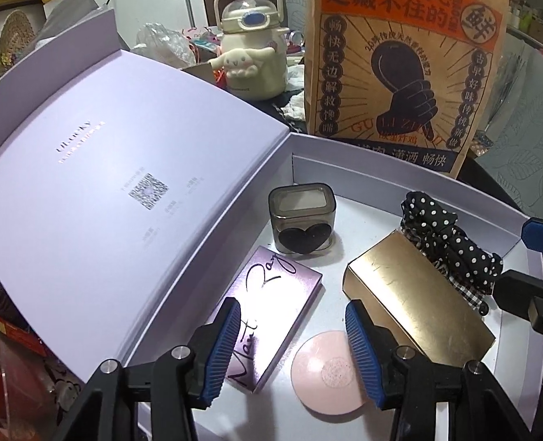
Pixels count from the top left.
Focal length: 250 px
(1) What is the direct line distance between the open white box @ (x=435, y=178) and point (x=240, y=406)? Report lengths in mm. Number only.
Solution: 207
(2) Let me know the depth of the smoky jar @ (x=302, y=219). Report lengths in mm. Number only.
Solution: 159
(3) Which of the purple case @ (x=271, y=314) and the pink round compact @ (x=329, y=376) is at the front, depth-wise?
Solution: pink round compact
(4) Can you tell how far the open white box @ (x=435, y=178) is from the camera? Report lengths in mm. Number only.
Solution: 156
